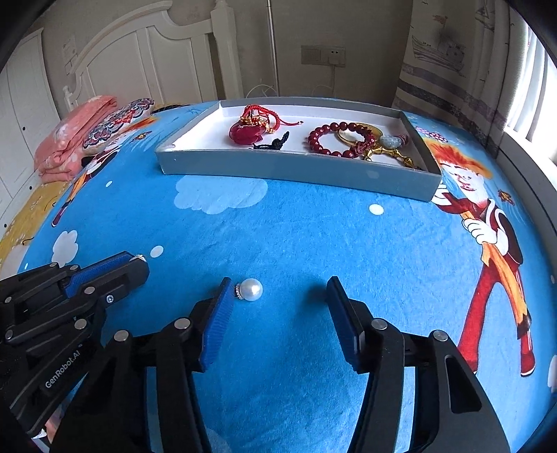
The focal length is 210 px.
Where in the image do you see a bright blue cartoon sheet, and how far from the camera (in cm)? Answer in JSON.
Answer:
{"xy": [296, 237], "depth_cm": 15.3}

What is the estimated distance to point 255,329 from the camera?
0.373 feet

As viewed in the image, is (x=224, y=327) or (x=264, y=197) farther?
(x=264, y=197)

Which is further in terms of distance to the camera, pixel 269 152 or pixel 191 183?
pixel 191 183

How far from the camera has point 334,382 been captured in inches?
3.57

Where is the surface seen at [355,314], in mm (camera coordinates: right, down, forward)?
(32, 35, 82)

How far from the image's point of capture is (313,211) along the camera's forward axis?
16.7 cm

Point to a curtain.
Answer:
(452,59)

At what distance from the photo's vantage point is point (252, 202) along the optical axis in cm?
17.8

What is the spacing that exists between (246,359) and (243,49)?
992 millimetres

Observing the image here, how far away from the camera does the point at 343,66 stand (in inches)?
24.88

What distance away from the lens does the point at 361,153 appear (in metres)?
0.195

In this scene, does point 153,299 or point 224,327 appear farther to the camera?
point 153,299

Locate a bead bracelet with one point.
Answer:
(334, 139)

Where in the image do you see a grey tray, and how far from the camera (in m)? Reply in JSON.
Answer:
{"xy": [278, 171], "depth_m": 0.185}

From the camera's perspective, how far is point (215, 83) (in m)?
0.766

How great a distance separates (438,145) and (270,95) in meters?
0.690

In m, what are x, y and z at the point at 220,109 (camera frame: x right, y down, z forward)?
(-0.097, -0.199, 0.304)

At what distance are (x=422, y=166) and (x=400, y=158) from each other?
0.028 metres

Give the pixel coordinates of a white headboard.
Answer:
[146,56]

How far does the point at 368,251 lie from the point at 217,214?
0.121 m

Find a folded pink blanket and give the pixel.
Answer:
[70,136]

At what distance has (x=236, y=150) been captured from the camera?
0.176 meters
